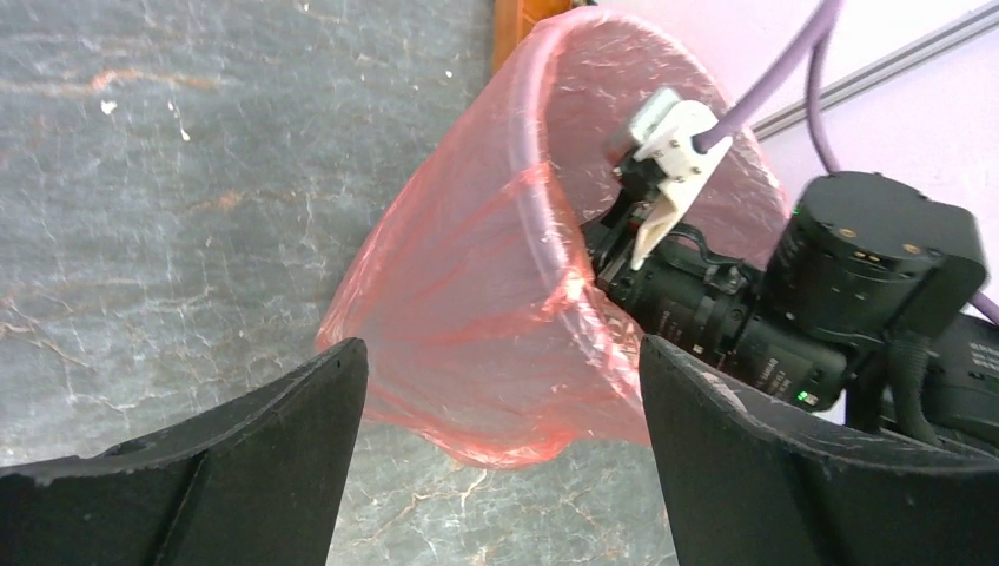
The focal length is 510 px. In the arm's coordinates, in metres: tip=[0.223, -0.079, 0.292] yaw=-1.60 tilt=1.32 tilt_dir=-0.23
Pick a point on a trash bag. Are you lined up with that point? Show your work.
Trash bag: pixel (501, 341)
Going straight down, the gripper lands at: (266, 428)
Gap right in the image ~ 0.035 m
Gap up in the image ~ 0.017 m
Image right, in the arm's axes = (cos(yaw), sin(yaw)) = (cos(-1.60), sin(-1.60)) = (-0.029, -1.000)
Image up, in the arm's axes = (-sin(yaw), cos(yaw)) = (1.000, -0.029)
Move = gap right * image right + gap up * image up = 0.035 * (-0.029, -1.000) + 0.017 * (1.000, -0.029) = (0.016, -0.035) m
Goal = tip + move = (0.223, -0.079) + (0.016, -0.035) = (0.239, -0.114) m
Length of the move = sqrt(0.016**2 + (-0.035)**2) = 0.038 m
Lined up (within 0.02 m)? 0.038 >= 0.02, so no
